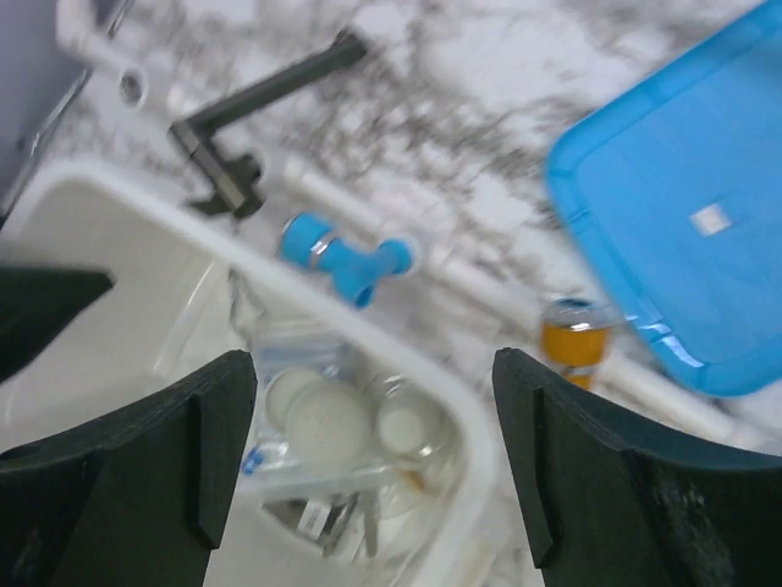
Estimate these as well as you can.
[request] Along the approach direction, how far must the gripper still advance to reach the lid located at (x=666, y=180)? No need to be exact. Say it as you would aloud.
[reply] Two hundred twenty-nine millimetres
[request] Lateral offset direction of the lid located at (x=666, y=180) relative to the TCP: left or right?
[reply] Right
